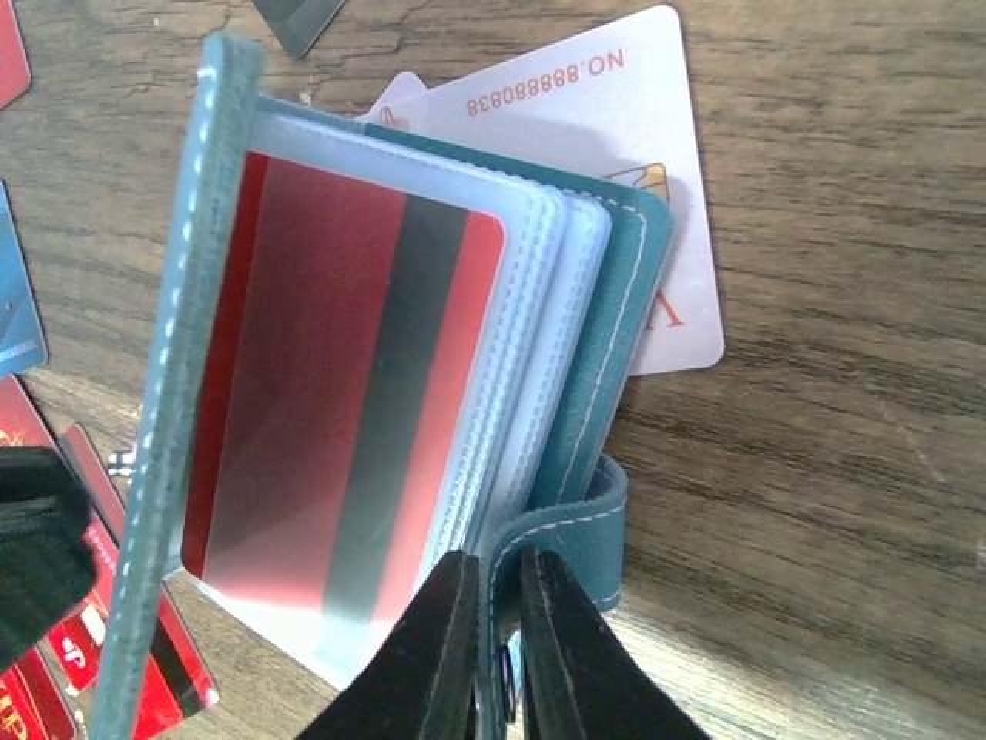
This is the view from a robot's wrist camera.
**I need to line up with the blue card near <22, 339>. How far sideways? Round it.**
Left: 14 cm

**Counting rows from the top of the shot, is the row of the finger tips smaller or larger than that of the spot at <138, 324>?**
Larger

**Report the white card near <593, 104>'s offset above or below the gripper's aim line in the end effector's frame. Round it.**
Up: 7 cm

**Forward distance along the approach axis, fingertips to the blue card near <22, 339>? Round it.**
About 9 cm

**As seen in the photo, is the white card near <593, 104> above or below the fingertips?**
Above

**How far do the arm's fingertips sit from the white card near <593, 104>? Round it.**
About 8 cm

